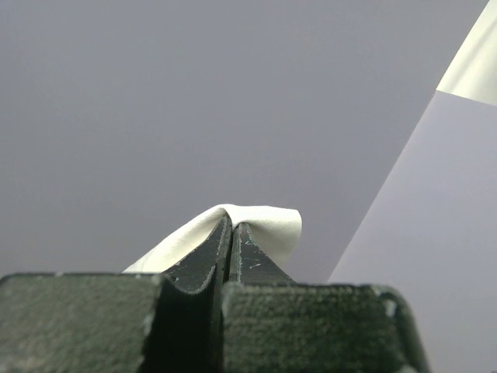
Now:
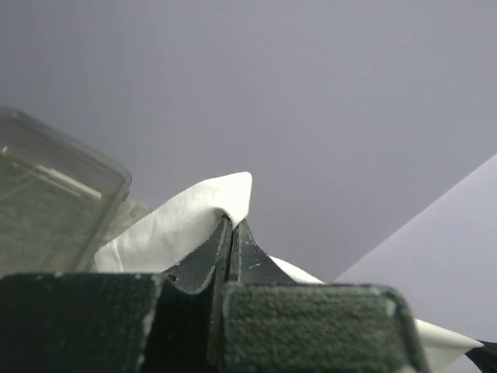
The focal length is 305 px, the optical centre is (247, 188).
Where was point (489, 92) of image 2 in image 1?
[364, 110]
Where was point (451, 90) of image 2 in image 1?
[329, 122]
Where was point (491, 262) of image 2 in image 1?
[431, 270]
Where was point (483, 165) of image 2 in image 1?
[390, 171]
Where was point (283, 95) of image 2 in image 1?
[157, 198]
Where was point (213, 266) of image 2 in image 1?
on the gripper
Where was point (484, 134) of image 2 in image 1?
[378, 146]
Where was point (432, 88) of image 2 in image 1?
[309, 128]
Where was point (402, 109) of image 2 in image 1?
[290, 158]
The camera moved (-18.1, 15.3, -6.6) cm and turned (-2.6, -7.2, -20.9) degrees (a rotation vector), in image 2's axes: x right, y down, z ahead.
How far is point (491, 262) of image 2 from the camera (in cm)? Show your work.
Same point in image 1: (431, 270)
Lens distortion: small
With the camera's turn undone = (431, 270) rotated by (2.6, 7.2, 20.9) degrees = (440, 333)
Disparity in y = 333 − 262 = 71 px
Pixels from centre = 333 − 188 = 145 px
Depth = (focal length × move down − pixels from centre × move ahead) / disparity = (305 × 15.3 − 145 × (-6.6)) / 71 = (4666.5 − (-957)) / 71 = 5623.5 / 71 = 79.2 cm
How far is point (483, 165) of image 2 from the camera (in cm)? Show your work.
Same point in image 1: (390, 171)
Lens distortion: small
With the camera's turn undone = (390, 171) rotated by (2.6, 7.2, 20.9) degrees = (438, 219)
Disparity in y = 219 − 165 = 54 px
Pixels from centre = 219 − 188 = 31 px
Depth = (focal length × move down − pixels from centre × move ahead) / disparity = (305 × 15.3 − 31 × (-6.6)) / 54 = (4666.5 − (-204.6)) / 54 = 4871.1 / 54 = 90.2 cm
